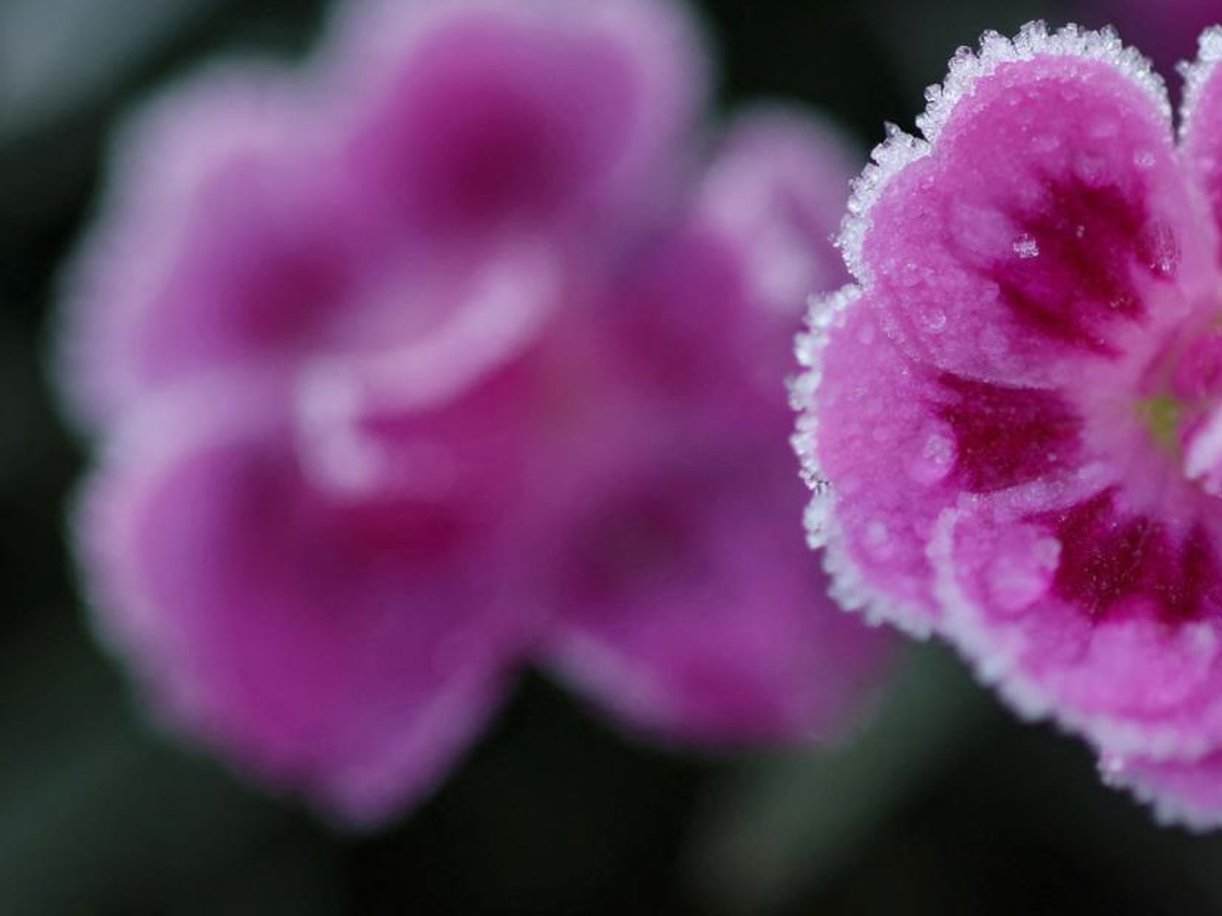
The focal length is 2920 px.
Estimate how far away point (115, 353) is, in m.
0.110
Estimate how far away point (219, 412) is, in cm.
10.9
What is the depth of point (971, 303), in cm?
6.0
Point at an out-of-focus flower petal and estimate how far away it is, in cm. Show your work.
Pixel: (296, 605)
Endpoints: (108, 455), (467, 739)
Apparent span = sqrt((467 - 108)**2 + (739 - 455)**2) = 458 px
Real span ~ 1.6 cm
Distance = focal length * real span / apparent span = 2920 * 1.6 / 458 = 10.2 cm
